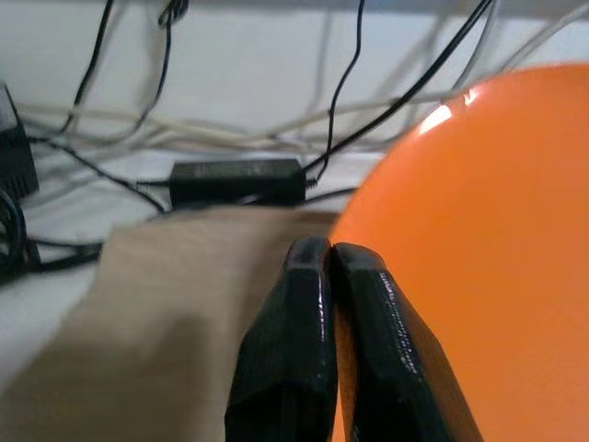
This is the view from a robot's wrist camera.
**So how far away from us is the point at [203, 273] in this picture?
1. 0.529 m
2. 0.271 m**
2

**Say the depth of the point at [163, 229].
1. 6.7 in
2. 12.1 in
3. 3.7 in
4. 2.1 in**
2

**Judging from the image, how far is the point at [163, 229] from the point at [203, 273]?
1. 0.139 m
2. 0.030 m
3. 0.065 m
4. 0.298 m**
3

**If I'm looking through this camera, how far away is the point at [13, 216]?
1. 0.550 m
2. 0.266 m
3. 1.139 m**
2

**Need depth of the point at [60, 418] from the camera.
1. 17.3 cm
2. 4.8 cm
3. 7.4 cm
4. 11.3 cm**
1

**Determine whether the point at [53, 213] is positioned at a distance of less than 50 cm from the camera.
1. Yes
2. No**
1

